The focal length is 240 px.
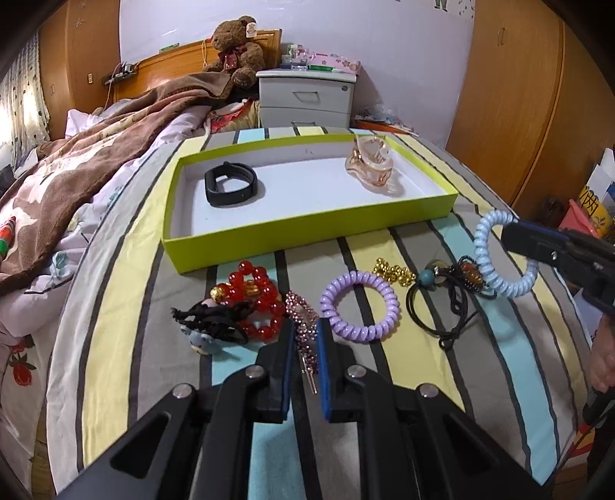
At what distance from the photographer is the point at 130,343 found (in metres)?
0.12

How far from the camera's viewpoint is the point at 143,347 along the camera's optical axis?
0.12m

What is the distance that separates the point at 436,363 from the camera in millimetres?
127

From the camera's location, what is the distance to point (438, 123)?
41.77 inches

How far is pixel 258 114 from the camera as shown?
0.86 m

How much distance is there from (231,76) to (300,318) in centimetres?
119.1

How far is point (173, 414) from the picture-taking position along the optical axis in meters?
0.05

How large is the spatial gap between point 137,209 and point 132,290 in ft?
0.38

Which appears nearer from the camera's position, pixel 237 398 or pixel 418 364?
pixel 237 398

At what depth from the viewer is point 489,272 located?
96 millimetres

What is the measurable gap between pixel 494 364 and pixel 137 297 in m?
0.27

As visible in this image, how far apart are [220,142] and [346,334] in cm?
35.3

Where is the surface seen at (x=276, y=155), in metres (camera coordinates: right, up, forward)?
(-0.034, 0.133, 0.267)

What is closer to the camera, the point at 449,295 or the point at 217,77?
the point at 449,295

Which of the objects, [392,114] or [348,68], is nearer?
[348,68]

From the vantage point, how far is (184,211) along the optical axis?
0.681 ft

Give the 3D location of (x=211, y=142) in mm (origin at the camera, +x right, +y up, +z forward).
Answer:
(-155, 203, 334)

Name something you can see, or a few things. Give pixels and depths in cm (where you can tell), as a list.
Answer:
- black band [231,185]
- white nightstand [304,96]: 77.9 cm
- green tray [308,227]: 17.1 cm
- purple spiral tie [359,306]
- pink rhinestone hair clip [302,314]: 13.9 cm
- black bow hair tie [211,319]
